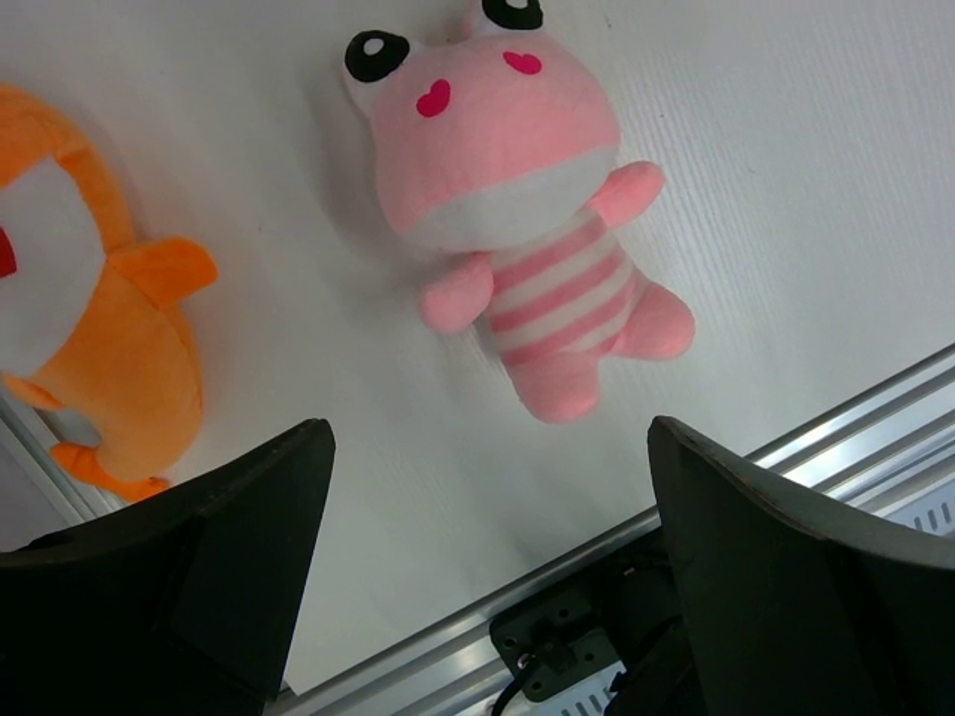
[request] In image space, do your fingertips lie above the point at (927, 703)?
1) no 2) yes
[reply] 2
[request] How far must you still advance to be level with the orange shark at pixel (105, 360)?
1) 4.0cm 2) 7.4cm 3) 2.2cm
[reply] 2
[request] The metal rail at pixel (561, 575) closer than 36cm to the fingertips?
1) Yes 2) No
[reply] 1
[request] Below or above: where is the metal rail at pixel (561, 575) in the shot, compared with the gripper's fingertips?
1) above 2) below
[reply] 2
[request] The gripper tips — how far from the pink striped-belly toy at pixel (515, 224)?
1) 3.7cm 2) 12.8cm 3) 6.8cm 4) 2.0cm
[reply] 2
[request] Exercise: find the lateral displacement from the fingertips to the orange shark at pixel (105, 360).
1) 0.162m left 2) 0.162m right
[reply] 1
